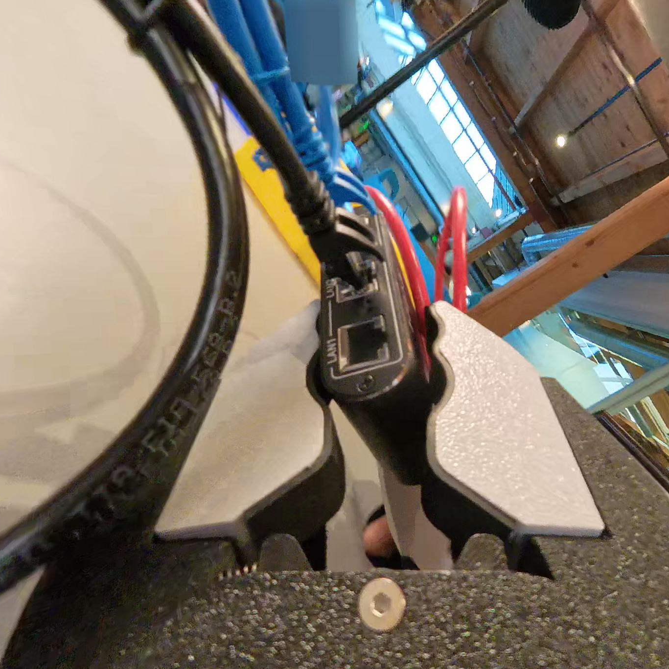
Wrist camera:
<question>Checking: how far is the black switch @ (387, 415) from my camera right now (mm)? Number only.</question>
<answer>94</answer>
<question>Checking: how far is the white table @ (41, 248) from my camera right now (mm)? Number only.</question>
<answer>173</answer>
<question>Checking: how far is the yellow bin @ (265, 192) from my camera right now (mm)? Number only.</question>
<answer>490</answer>
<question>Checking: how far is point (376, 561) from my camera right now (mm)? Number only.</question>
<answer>208</answer>
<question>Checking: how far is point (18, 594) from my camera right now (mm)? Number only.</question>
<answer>103</answer>
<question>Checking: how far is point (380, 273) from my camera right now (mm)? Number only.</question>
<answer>104</answer>
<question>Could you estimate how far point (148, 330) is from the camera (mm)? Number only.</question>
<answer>195</answer>
